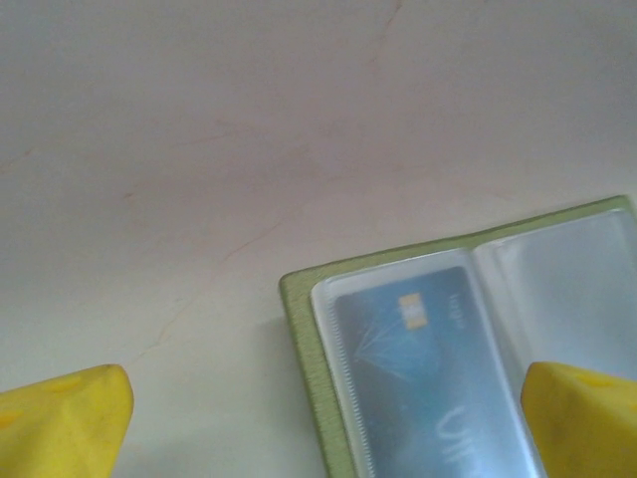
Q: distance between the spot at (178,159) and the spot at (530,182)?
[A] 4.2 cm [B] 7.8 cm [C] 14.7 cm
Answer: [C] 14.7 cm
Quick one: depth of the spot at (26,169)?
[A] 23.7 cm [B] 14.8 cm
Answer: [B] 14.8 cm
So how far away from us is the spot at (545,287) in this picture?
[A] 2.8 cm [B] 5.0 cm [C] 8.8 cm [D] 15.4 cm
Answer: [D] 15.4 cm
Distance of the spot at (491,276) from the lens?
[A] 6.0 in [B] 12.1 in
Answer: [A] 6.0 in
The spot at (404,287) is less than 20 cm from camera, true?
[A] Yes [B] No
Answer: [A] Yes
